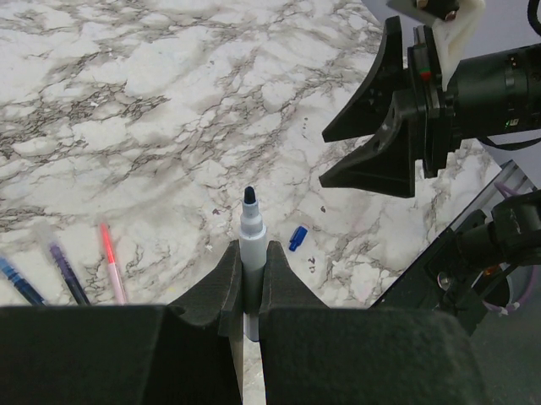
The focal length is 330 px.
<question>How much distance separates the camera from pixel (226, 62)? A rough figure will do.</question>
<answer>Approx. 51 centimeters</answer>
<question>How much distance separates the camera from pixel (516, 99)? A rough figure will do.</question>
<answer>Approx. 21 centimeters</answer>
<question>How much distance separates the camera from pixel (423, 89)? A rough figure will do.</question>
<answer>Approx. 20 centimeters</answer>
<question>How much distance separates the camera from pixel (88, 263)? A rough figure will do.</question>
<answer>Approx. 33 centimeters</answer>
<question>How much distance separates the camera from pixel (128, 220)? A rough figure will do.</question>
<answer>Approx. 36 centimeters</answer>
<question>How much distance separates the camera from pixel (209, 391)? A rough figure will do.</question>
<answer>Approx. 6 centimeters</answer>
